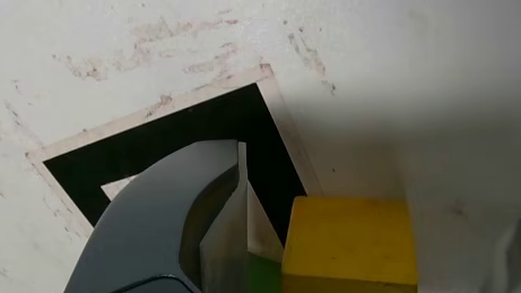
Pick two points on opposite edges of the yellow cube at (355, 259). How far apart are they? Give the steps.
Real size ≈ 3.9 cm
Endpoints: (284, 257), (415, 261)
Size in pixels = sqrt((415 - 284)^2 + (261 - 257)^2) = 131 px
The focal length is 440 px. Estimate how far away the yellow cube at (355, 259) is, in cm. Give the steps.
Depth = focal length * real size / size in pixels = 440 * 3.9 / 131 = 13.1 cm
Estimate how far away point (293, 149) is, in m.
0.152
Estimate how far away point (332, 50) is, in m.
0.129
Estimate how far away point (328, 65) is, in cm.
13.2
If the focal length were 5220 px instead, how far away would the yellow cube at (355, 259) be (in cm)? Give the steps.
Depth = focal length * real size / size in pixels = 5220 * 3.9 / 131 = 155.4 cm
